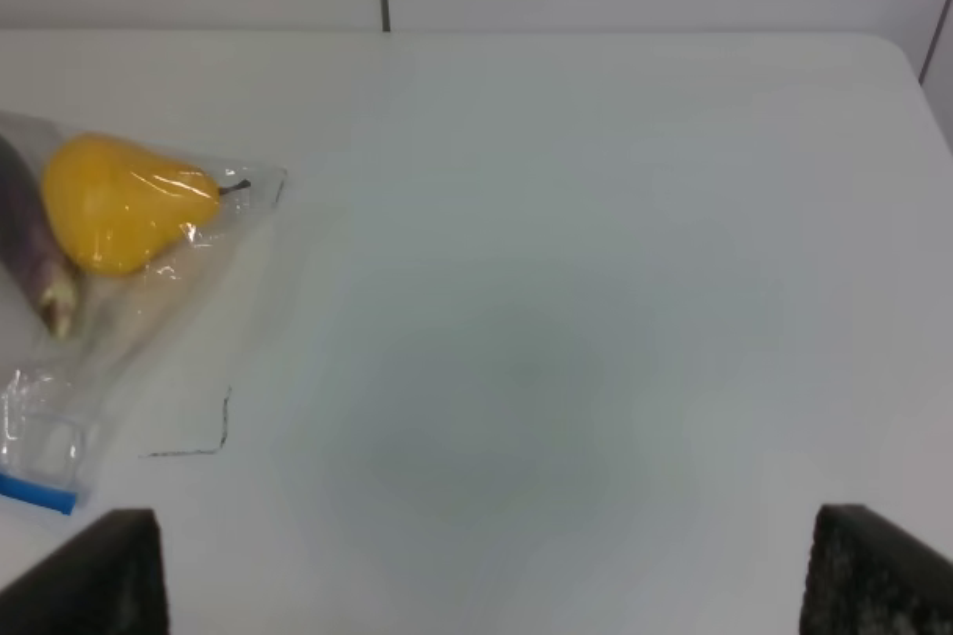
The blue strip is positioned to the gripper's left.
With respect to the fingers, the pear at (123, 201) is located on the left.
Measured along the approach axis, the fingertips are short of the blue strip by 292 mm.
